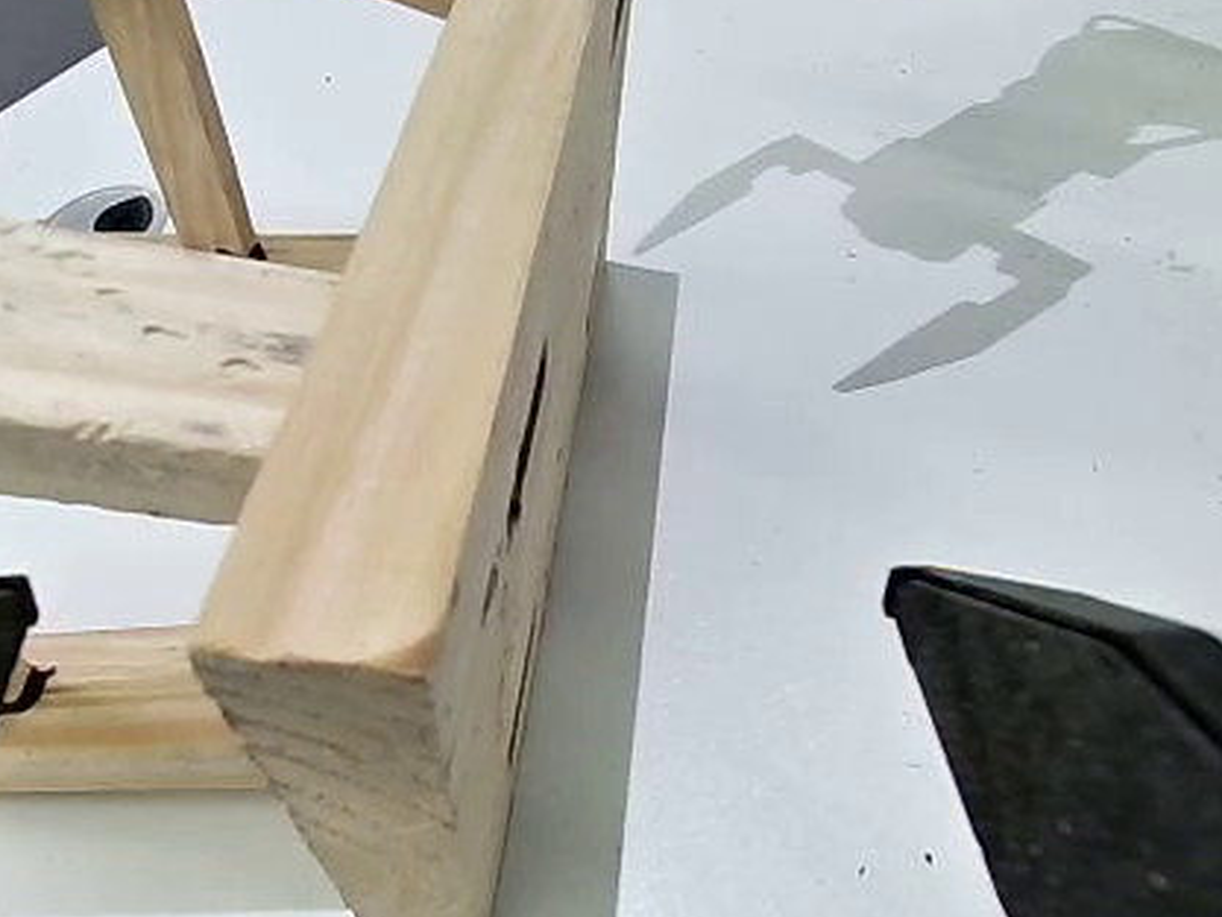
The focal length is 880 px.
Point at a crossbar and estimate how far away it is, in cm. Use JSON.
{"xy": [168, 80], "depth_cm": 23.8}
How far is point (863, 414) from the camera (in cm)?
25.6
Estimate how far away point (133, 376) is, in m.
0.10
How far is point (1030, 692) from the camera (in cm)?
7.5
